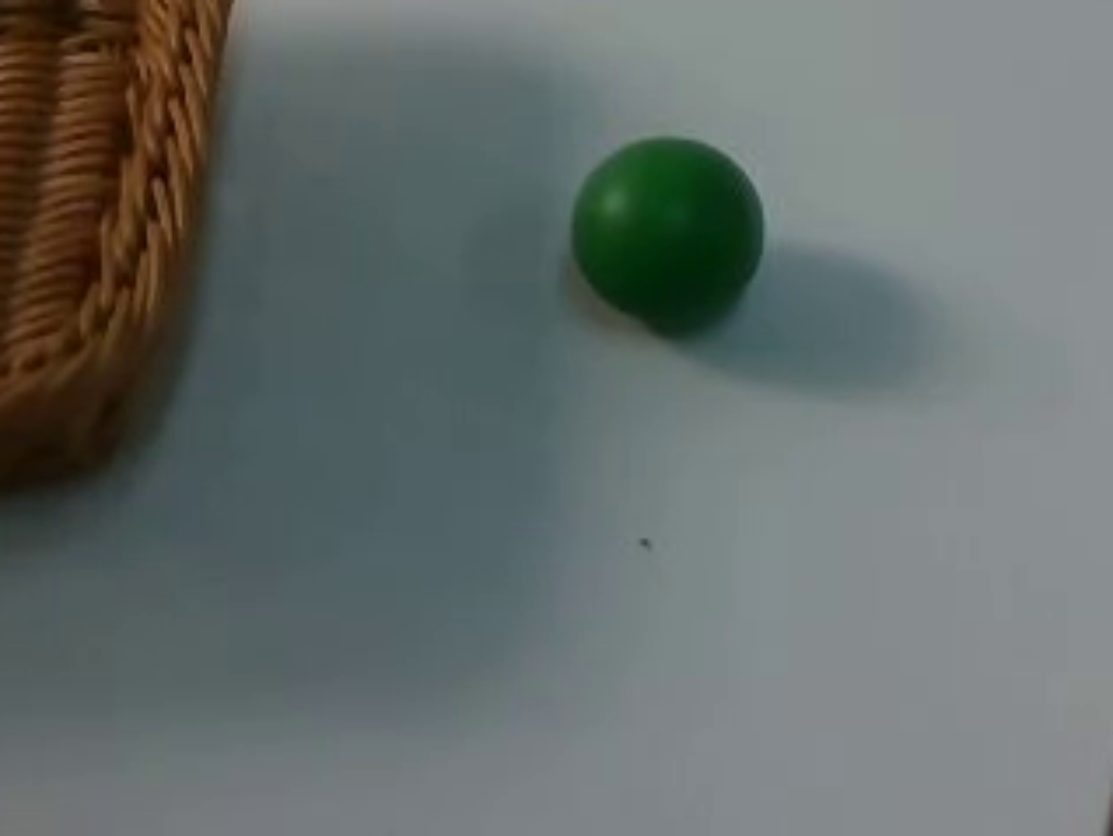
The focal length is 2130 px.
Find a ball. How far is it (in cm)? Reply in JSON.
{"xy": [663, 232], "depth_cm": 47.8}
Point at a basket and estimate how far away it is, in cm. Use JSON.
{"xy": [176, 89], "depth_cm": 49.6}
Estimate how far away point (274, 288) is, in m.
0.520
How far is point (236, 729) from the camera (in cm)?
44.0
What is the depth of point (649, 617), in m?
0.452
